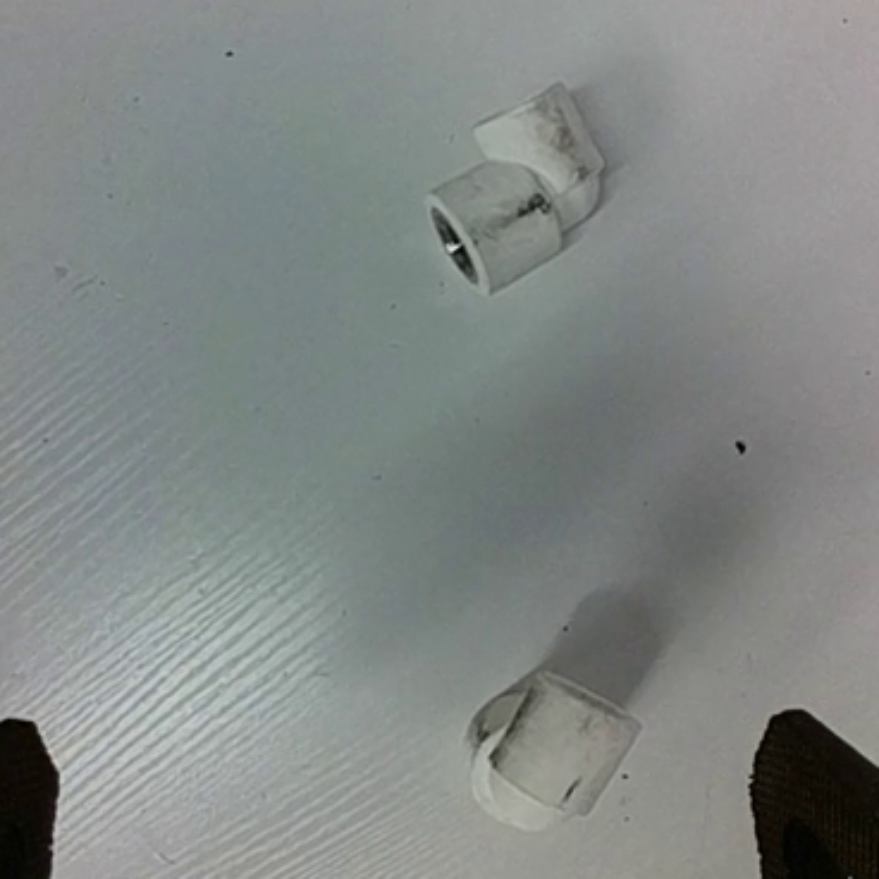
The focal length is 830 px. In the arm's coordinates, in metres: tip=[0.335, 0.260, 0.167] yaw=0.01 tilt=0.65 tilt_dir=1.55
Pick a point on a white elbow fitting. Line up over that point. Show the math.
White elbow fitting: at (505, 216)
Spot straight below the gripper: (403, 611)
Error right in the image ~ 0.031 m
Error up in the image ~ 0.119 m
Image right, in the arm's axes = (cos(yaw), sin(yaw)) = (cos(0.01), sin(0.01)) = (1.000, 0.010)
Image up, in the arm's axes = (-sin(yaw), cos(yaw)) = (-0.010, 1.000)
Move = error right * image right + error up * image up = 0.031 * (1.000, 0.010) + 0.119 * (-0.010, 1.000) = (0.030, 0.119) m
New position = tip + move = (0.335, 0.260) + (0.030, 0.119) = (0.365, 0.379) m
Distance to move = sqrt(0.030**2 + 0.119**2) = 0.123 m
Lined up to begin with (within 0.02 m)? 0.123 >= 0.02, so no
